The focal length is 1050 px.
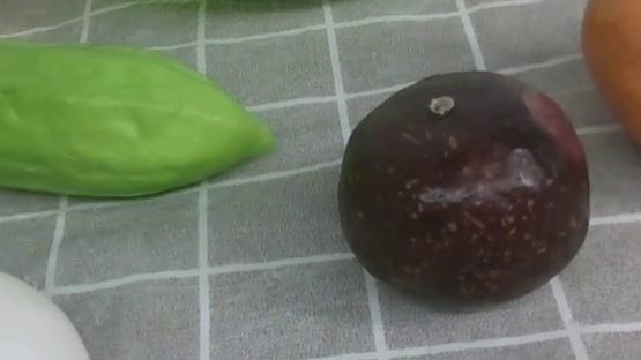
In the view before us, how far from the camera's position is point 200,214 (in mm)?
330

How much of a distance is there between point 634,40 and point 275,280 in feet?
0.381

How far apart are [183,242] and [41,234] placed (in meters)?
0.049

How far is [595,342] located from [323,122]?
0.401ft

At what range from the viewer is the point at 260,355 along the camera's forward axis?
28.3 centimetres

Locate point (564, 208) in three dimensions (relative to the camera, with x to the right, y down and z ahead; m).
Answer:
(0.059, 0.007, 0.270)

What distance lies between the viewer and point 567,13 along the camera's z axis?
0.390 meters

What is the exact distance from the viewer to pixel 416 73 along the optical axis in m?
0.373

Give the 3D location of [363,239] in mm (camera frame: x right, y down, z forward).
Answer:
(11, 16, 278)

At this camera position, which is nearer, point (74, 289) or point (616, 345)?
point (616, 345)

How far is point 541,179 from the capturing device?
0.869 ft

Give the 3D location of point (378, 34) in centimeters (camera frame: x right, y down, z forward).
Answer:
(2.0, -5.3, 39.3)

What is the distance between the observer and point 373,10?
1.327 ft

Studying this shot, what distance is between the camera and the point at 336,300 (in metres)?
0.295

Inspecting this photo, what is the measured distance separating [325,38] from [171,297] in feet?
0.437

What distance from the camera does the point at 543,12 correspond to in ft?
1.285

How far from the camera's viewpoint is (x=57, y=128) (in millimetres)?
312

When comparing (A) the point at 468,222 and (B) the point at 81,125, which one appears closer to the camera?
(A) the point at 468,222

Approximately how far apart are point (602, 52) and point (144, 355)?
153 mm

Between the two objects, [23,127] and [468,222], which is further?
[23,127]

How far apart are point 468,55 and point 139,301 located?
14.9 centimetres
